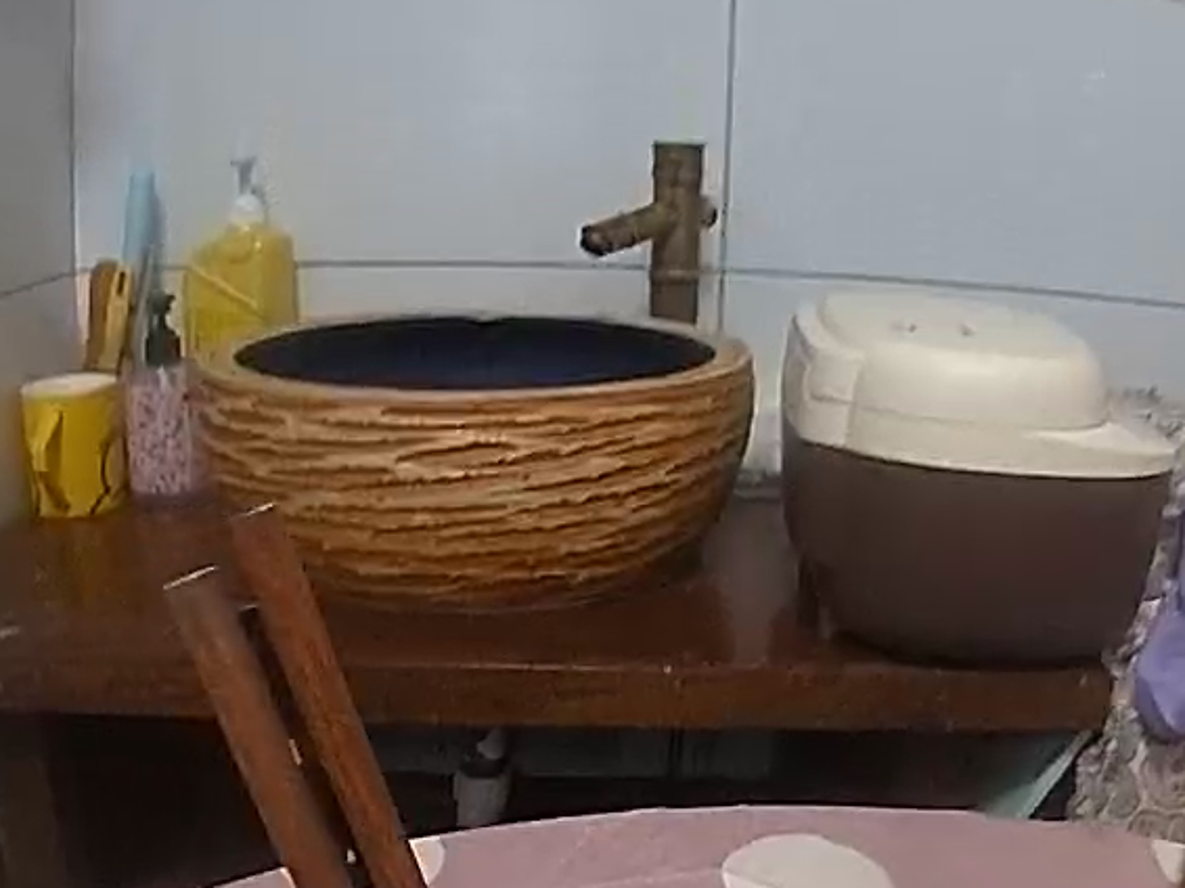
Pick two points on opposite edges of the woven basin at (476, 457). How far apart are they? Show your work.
Real span ~ 34.1 cm
Edge pixels: (209, 465), (742, 458)
Span in the image = sqrt((742 - 209)**2 + (465 - 458)**2) = 533 px
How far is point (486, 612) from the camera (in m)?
0.779
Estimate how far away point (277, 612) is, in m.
0.171
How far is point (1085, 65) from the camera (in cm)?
104.7
